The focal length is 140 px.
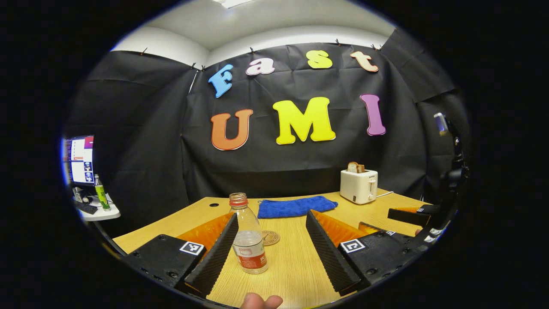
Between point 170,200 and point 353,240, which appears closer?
point 353,240

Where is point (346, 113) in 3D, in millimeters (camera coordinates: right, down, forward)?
(397, -262, 630)

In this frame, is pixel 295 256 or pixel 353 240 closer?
pixel 353 240

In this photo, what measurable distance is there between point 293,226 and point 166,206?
2.448ft

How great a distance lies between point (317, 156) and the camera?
659mm

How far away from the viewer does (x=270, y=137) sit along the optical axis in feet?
2.348

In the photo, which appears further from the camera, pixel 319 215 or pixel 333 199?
pixel 333 199

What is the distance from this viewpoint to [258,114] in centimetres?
75.0

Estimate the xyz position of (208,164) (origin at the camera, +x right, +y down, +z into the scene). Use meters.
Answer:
(-0.391, 0.054, 0.746)

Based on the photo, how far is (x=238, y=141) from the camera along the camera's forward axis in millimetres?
745

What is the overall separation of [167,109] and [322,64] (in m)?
1.118

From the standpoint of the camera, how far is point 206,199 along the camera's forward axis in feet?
2.166

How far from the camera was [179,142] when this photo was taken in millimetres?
754

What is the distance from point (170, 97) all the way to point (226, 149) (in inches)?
25.83

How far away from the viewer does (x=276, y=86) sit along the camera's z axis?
745 millimetres

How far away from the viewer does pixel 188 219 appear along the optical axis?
398 millimetres

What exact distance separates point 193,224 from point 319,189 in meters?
0.612

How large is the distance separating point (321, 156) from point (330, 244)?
24.47 inches

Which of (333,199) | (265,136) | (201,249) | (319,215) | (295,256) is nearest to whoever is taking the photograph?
(201,249)

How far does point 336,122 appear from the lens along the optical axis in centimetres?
64.5

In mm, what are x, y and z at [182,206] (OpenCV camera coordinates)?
(-586, 369, 674)

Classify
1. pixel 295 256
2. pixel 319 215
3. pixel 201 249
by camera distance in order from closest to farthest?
pixel 201 249
pixel 319 215
pixel 295 256

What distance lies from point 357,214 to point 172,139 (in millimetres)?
1074
